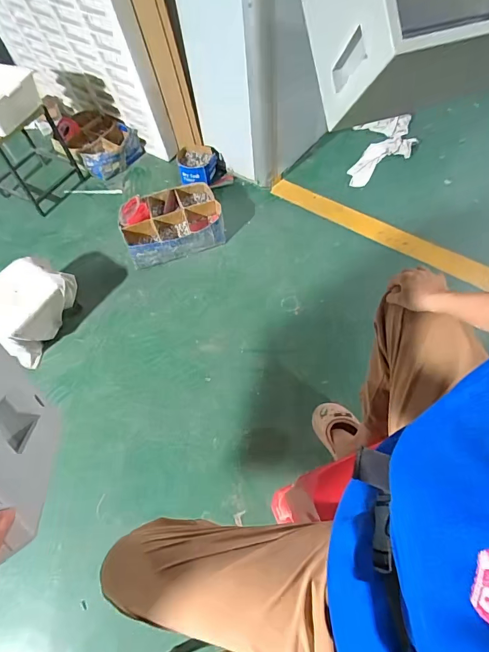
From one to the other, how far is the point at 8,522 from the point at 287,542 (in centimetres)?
34.4

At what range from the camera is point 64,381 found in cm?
120.0

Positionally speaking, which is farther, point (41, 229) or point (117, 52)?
point (41, 229)

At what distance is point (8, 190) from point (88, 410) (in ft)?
3.439

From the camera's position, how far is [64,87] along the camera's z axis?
1.753 meters

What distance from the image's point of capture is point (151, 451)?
1.077 m

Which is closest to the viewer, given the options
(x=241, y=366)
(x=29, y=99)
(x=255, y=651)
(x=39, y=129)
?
(x=255, y=651)

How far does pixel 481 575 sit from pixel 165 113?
1.809 metres

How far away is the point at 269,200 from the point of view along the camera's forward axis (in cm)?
154.0

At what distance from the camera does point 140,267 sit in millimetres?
1405

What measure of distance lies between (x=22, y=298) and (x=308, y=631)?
45.84 inches

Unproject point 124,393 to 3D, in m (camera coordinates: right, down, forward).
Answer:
(-0.375, 0.209, 1.178)

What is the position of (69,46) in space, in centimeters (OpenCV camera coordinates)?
(-69.2, -110.4, 151.8)

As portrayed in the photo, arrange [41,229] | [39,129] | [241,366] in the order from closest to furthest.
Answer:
[241,366]
[41,229]
[39,129]

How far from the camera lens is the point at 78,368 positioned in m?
1.225

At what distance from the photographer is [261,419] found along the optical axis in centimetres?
107.9

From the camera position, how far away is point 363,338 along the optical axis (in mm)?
1177

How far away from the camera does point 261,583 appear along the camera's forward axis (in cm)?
45.8

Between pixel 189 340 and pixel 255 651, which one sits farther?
pixel 189 340

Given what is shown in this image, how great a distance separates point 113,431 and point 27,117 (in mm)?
1122

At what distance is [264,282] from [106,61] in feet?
3.399

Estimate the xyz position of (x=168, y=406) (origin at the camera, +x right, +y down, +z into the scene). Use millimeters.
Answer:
(-229, 243, 1144)
